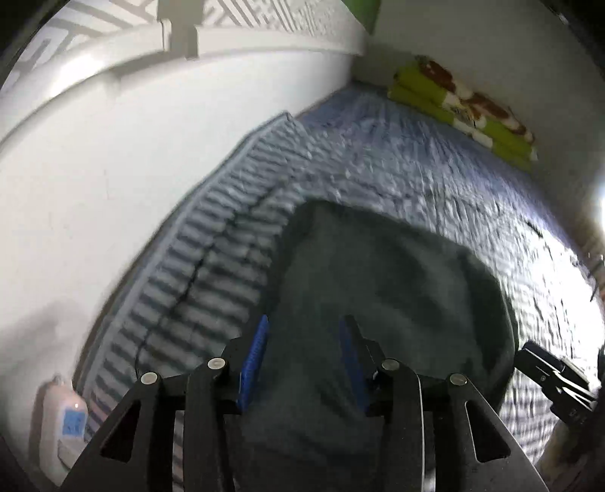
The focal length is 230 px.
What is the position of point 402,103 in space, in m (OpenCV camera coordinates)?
(0.554, -0.837, 0.987)

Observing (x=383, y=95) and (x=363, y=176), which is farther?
(x=383, y=95)

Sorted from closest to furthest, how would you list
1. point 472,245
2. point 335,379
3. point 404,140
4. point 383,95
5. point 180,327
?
1. point 335,379
2. point 180,327
3. point 472,245
4. point 404,140
5. point 383,95

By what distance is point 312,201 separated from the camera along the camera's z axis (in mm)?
299

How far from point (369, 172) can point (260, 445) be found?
50.4cm

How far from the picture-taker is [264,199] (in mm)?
373

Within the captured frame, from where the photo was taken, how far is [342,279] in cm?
22.8

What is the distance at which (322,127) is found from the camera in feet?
1.970

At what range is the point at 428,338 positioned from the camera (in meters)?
0.195

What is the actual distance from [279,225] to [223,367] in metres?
0.276

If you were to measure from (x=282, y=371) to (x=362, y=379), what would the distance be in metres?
0.124

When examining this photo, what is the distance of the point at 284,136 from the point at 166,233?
1.158ft

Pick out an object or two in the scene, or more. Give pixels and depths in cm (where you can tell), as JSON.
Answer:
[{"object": "white wall", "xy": [95, 182]}, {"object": "dark pants", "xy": [378, 273], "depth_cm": 23.4}, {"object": "white socket", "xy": [64, 416]}, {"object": "striped bedspread", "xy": [397, 159], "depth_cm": 52.9}, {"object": "green blanket", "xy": [465, 110], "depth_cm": 82.8}]

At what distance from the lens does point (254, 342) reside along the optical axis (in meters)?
0.087

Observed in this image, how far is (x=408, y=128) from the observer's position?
2.392 ft

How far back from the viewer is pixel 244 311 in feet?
0.846

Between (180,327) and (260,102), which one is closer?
(180,327)

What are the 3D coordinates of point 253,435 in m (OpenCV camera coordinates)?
(-0.040, 0.147, 0.145)
